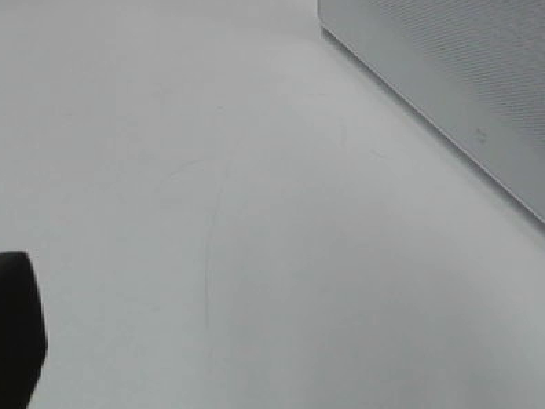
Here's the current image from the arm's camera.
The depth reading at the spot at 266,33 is 53.6 centimetres.
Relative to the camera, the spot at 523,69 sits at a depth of 35.2 centimetres.
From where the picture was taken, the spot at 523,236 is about 41.1 centimetres away.
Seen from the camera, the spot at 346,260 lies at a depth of 41.1 centimetres.
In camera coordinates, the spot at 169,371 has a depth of 38.1 centimetres.
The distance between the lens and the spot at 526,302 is 38.7 centimetres.
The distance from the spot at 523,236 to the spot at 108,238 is 25.6 centimetres.
